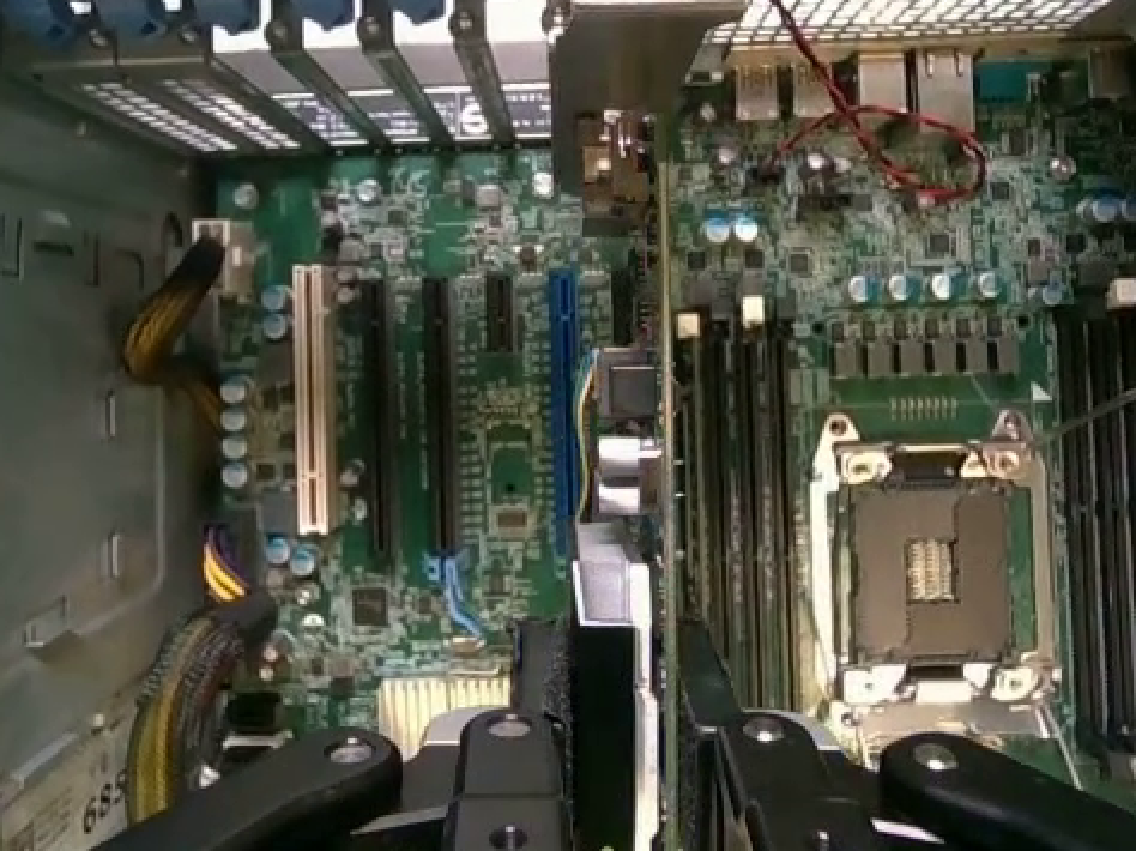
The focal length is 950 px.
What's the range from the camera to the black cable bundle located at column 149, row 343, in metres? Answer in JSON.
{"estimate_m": 0.249}
